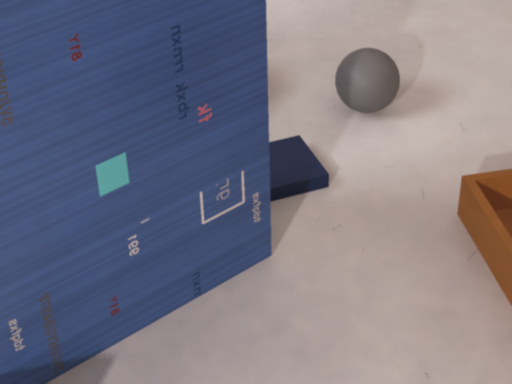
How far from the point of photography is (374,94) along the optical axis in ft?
2.123

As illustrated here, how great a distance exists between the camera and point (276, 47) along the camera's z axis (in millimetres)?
748

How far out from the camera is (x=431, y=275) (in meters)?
0.542

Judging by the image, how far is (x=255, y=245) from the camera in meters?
0.543

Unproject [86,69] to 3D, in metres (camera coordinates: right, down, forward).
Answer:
(-0.070, -0.051, 0.415)

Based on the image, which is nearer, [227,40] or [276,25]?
[227,40]

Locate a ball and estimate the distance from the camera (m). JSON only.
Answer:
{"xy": [367, 80], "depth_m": 0.644}

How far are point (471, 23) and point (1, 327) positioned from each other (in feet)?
1.529

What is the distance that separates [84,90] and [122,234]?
0.271 feet

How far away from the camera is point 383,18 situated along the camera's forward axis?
781mm

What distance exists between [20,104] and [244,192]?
0.490 ft

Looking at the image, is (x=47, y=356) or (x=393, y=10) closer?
(x=47, y=356)

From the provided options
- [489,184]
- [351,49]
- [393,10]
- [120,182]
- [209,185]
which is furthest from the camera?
[393,10]

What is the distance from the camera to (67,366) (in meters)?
0.490

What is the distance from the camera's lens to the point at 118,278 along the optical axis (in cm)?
48.4

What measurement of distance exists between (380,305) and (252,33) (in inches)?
6.25

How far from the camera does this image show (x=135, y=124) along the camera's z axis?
1.465ft

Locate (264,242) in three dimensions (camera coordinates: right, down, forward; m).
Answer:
(0.005, 0.028, 0.547)
